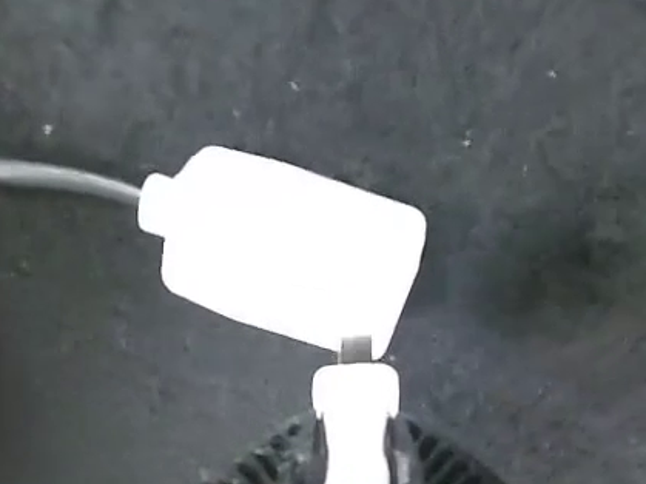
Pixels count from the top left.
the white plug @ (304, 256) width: 34 millimetres.
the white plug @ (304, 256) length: 58 millimetres.
